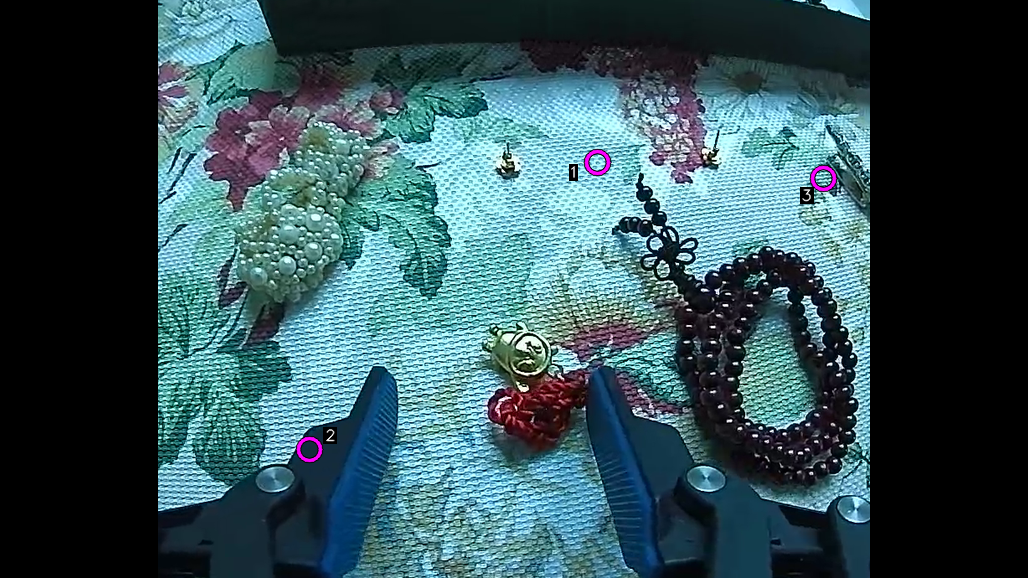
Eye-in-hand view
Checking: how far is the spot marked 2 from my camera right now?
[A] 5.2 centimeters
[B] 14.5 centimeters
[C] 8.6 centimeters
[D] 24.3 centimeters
C
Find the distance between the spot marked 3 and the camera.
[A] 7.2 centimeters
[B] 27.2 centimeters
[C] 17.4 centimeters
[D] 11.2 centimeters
C
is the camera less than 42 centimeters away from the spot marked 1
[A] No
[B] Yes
B
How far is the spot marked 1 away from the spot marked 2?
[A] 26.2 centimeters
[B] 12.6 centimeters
B
